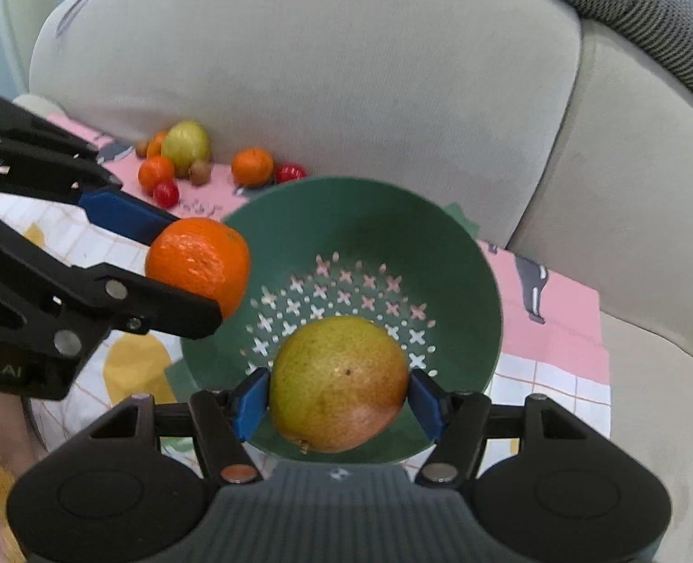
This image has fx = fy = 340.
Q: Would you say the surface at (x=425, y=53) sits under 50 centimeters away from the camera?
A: yep
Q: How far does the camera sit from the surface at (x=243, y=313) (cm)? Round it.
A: about 26 centimeters
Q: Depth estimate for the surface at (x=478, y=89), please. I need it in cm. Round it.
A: about 26 centimeters
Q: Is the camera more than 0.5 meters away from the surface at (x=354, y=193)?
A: nope
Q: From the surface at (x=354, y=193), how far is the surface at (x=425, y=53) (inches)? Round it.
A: about 6 inches
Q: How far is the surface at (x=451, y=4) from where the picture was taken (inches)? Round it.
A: about 9 inches
